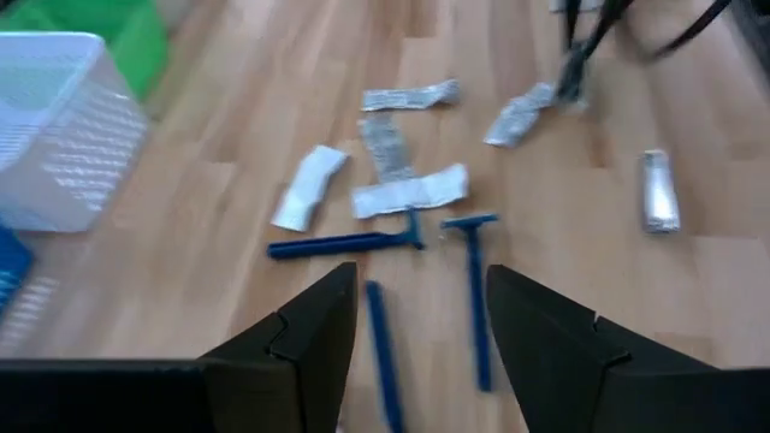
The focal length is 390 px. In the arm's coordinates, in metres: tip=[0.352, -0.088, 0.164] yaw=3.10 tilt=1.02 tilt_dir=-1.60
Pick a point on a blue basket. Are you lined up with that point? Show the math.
Blue basket: at (19, 264)
Going straight down, the gripper lands at: (412, 409)
Offset right in the picture ≈ -0.294 m
Offset up in the picture ≈ 0.103 m
Picture right, in the arm's axes = (cos(yaw), sin(yaw)) = (cos(3.10), sin(3.10)) = (-0.999, 0.042)
Picture up, in the arm's axes = (-sin(yaw), cos(yaw)) = (-0.042, -0.999)
Move = offset right * picture right + offset up * picture up = -0.294 * (-0.999, 0.042) + 0.103 * (-0.042, -0.999) = (0.289, -0.115) m
New position = tip + move = (0.352, -0.088) + (0.289, -0.115) = (0.641, -0.203) m
Distance to move = sqrt(0.289^2 + (-0.115)^2) = 0.311 m
Lined up (within 0.02 m)? 0.311 >= 0.02, so no
